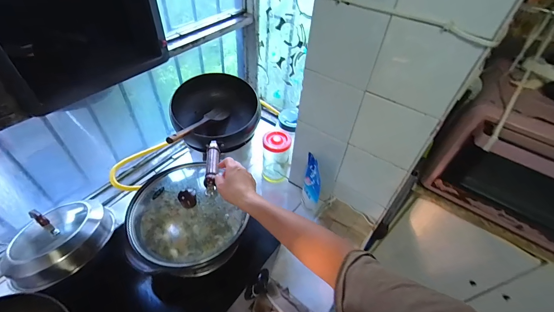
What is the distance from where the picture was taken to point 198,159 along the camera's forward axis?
2.929 ft

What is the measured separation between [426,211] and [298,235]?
0.60 meters

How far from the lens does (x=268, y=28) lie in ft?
3.13

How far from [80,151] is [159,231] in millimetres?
381

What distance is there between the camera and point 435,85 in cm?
48.6

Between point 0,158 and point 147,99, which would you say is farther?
point 147,99

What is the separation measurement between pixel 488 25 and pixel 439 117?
16.2 centimetres

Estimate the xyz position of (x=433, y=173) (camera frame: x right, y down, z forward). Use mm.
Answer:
(451, 50, 782)

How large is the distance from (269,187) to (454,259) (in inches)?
26.20

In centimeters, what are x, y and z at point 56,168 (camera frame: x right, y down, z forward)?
(-61.0, 3.3, 75.0)

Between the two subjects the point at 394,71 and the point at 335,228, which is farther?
the point at 335,228

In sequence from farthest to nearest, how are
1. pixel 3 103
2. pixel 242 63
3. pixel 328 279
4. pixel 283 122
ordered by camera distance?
1. pixel 242 63
2. pixel 283 122
3. pixel 3 103
4. pixel 328 279

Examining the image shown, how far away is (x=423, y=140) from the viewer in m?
0.56

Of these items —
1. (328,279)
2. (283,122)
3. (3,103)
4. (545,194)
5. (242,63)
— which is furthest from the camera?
(242,63)

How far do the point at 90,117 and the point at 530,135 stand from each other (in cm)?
109.3

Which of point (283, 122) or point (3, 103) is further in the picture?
point (283, 122)

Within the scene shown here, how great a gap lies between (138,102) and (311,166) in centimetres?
58.1

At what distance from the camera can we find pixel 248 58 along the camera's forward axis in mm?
1067

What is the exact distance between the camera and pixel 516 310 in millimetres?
893

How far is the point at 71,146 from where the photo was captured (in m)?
0.76

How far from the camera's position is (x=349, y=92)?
0.60 m

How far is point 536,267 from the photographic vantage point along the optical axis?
0.76 metres

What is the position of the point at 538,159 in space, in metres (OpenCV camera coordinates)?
(0.544, 0.008, 0.565)
